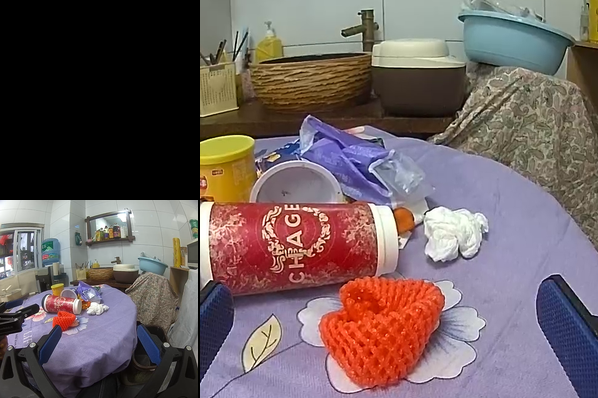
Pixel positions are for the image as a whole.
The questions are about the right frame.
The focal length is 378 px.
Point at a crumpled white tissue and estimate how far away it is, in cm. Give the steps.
Pixel: (456, 232)
Opposite edges: (455, 209), (455, 259)
Size in pixels = 259 - 209 = 50 px
Actual size: about 4.8 cm
Distance from the camera = focal length * actual size / size in pixels = 378 * 4.8 / 50 = 36.3 cm
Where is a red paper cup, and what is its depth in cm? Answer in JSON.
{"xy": [286, 247], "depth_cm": 27.4}
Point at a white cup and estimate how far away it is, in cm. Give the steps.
Pixel: (295, 183)
Opposite edges: (256, 181), (337, 181)
Size in pixels = 337 - 256 = 81 px
Actual size: about 7.8 cm
Distance from the camera = focal length * actual size / size in pixels = 378 * 7.8 / 81 = 36.4 cm
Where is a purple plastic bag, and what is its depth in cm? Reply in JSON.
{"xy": [347, 154], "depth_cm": 39.9}
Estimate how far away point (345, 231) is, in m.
0.29
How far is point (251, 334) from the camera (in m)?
0.26
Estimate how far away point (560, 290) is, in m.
0.10
